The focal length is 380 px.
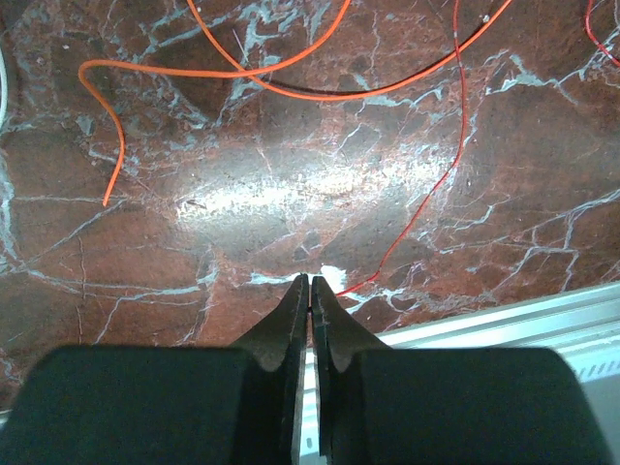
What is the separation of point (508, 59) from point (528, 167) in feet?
0.234

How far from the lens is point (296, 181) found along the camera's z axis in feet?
0.697

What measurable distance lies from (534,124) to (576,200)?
0.076 meters

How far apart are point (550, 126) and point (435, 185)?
0.256ft

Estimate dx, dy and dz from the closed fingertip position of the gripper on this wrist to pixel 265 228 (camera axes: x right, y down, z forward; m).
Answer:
(-0.020, -0.021, 0.073)

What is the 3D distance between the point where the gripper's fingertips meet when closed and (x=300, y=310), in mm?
46

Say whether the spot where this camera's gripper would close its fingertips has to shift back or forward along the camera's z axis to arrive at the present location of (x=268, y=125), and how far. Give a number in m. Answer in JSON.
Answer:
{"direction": "forward", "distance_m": 0.044}

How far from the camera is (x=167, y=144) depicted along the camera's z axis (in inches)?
7.39

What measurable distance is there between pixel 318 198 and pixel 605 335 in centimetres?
32.1

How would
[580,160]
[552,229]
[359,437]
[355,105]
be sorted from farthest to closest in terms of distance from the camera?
[552,229], [580,160], [355,105], [359,437]

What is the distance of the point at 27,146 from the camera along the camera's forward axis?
6.90 inches

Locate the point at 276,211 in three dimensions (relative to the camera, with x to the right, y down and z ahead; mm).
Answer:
(-20, -13, 219)

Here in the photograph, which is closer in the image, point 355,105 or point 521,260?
point 355,105

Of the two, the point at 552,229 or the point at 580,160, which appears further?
the point at 552,229

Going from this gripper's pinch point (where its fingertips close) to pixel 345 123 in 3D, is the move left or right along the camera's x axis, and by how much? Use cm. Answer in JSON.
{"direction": "right", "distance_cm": 2.4}

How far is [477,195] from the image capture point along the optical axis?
0.243 m

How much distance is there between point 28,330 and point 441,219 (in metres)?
0.264

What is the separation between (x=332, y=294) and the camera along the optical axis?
4.71 inches

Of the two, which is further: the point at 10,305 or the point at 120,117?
the point at 10,305

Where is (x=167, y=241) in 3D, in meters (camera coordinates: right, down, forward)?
(-0.082, 0.004, 0.215)

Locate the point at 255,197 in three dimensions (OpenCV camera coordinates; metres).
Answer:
(-0.031, -0.020, 0.212)

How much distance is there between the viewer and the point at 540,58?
0.205 meters

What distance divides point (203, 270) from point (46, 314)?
9.6 cm

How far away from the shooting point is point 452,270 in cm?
27.2

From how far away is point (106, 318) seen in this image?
23.2cm

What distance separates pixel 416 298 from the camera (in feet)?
0.912

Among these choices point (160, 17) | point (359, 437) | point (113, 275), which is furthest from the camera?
point (113, 275)
